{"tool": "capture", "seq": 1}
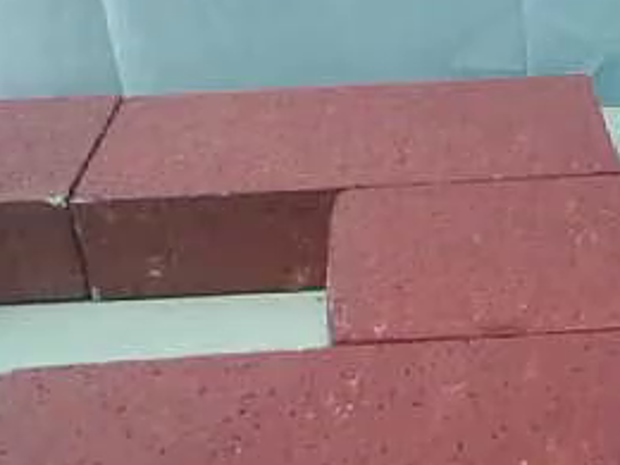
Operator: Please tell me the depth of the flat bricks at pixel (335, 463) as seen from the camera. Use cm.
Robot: ~34.6 cm
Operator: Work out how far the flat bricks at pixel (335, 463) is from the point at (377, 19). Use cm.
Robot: ~41.0 cm
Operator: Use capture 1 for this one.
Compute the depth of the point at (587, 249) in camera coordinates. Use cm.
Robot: ~43.9 cm
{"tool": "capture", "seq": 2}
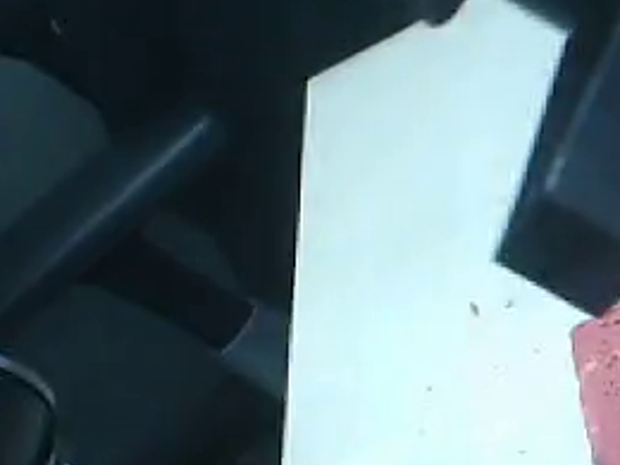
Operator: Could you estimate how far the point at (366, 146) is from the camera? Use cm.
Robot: ~77.3 cm
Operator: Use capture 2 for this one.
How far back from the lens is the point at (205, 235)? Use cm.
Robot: ~104.1 cm
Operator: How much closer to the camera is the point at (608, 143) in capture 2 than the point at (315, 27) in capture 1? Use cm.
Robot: 54.1 cm
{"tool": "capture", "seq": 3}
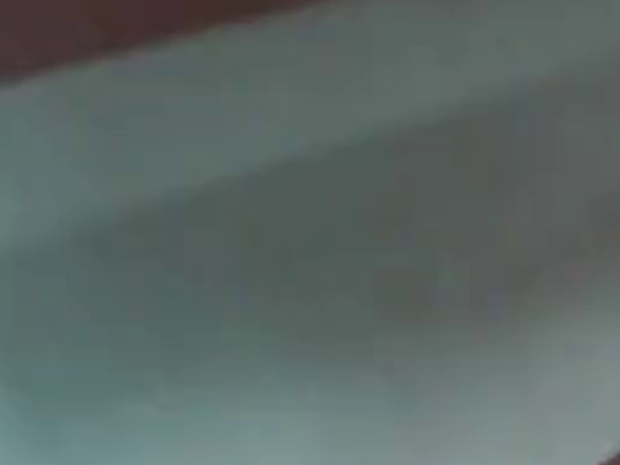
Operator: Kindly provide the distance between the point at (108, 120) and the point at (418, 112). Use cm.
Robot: ~6.0 cm
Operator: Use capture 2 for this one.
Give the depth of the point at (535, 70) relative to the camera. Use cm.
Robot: ~71.4 cm
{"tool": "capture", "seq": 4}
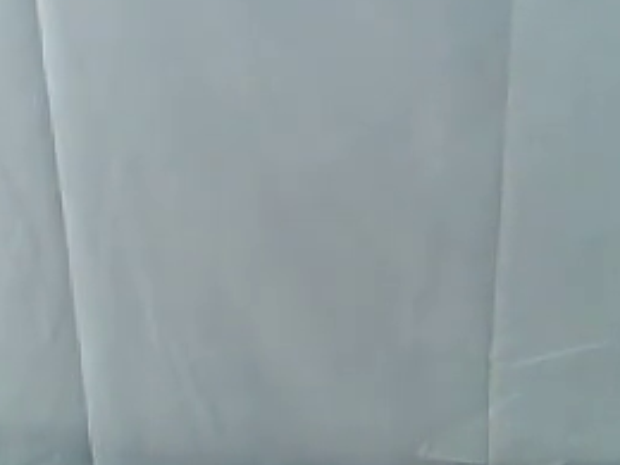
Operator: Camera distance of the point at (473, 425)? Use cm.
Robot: ~71.1 cm
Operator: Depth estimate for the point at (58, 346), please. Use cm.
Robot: ~72.9 cm
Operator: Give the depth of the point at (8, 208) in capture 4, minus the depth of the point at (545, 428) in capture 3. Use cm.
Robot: 47.6 cm
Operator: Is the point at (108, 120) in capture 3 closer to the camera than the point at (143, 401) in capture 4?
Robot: yes
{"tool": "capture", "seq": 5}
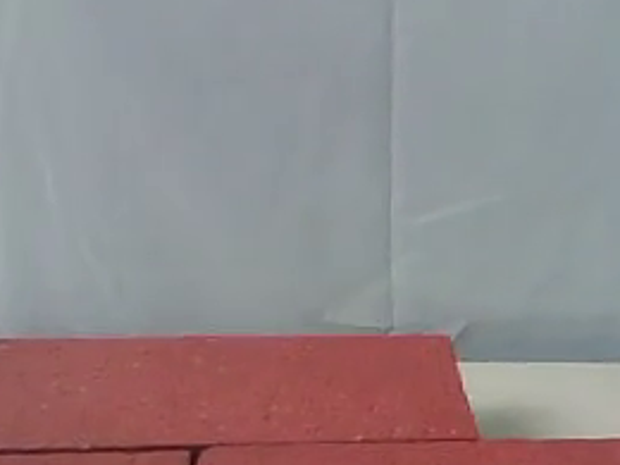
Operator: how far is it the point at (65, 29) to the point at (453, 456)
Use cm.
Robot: ~34.7 cm
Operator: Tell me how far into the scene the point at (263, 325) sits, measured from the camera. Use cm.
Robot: ~74.9 cm
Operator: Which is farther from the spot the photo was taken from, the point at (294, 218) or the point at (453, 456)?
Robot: the point at (294, 218)
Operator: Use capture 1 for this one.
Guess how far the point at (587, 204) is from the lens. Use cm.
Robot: ~47.1 cm
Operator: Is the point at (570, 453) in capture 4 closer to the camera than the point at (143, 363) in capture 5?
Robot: no
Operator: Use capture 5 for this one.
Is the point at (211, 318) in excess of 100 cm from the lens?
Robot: no
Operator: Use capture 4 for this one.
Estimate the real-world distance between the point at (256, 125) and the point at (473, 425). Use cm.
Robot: ~22.6 cm
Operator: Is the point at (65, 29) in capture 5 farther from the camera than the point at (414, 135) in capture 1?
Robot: yes
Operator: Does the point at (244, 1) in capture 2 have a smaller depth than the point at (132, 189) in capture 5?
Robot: no
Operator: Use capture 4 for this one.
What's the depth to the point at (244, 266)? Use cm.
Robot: ~69.1 cm
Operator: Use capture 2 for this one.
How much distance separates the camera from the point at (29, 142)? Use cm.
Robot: ~194.5 cm
